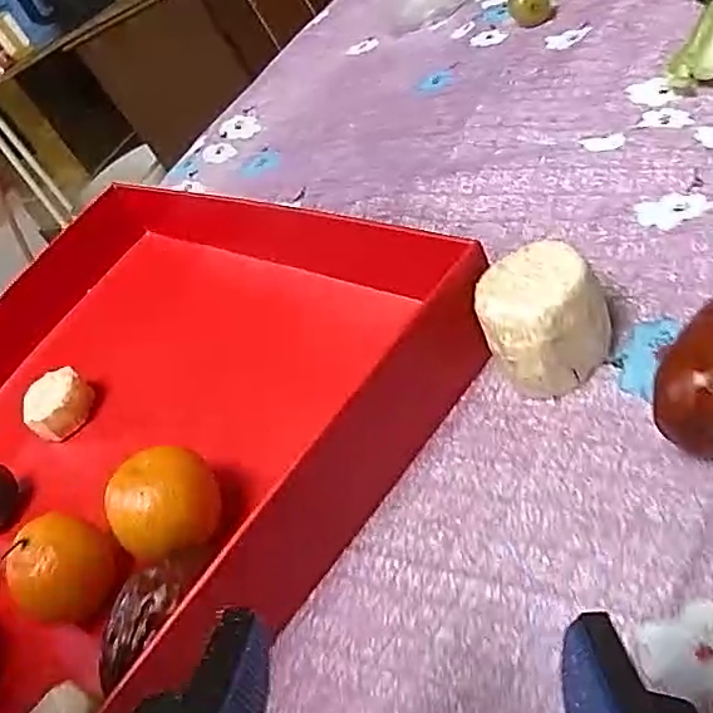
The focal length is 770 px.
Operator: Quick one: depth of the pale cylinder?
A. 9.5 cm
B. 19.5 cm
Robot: B. 19.5 cm
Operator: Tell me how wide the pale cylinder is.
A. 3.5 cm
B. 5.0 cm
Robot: A. 3.5 cm
